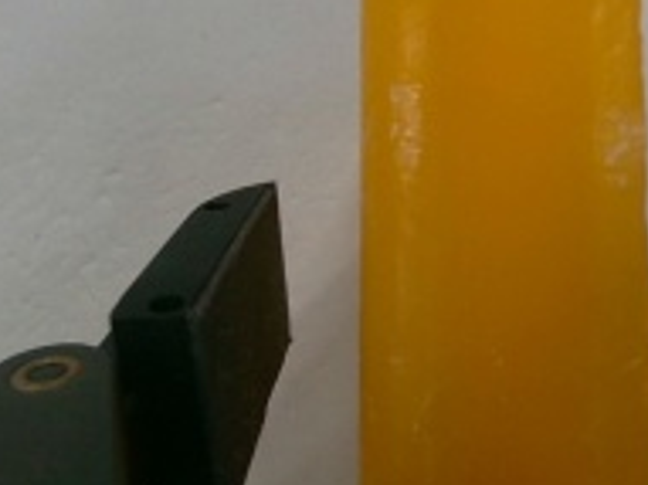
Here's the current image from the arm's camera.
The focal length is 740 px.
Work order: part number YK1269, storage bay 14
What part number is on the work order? YK1269
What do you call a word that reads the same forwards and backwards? A palindrome
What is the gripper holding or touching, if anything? Nothing that can be seen
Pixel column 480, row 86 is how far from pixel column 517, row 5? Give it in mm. around 10 mm
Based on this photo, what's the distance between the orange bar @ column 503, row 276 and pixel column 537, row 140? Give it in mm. around 15 mm
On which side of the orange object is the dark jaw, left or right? Left
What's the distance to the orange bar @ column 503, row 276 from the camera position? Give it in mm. around 79 mm
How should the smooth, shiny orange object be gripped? Firmly and evenly, so it doesn't slip
